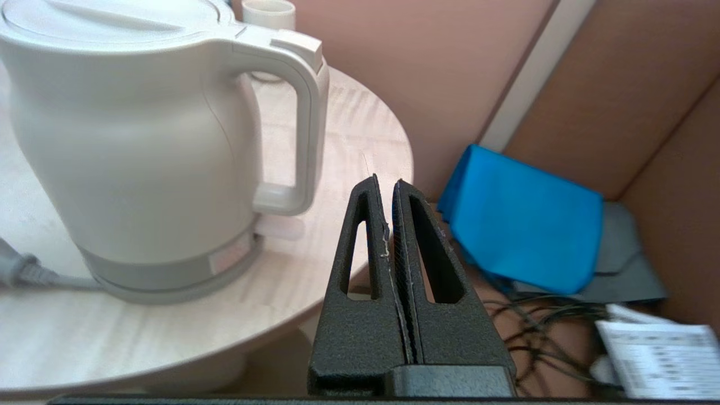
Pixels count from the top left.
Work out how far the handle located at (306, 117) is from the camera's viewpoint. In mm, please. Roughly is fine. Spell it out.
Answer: Two hundred four millimetres.
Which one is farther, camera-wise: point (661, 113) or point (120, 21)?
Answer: Point (661, 113).
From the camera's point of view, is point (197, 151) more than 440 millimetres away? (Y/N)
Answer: N.
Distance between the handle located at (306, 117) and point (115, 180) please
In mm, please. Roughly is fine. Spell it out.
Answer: One hundred seven millimetres.
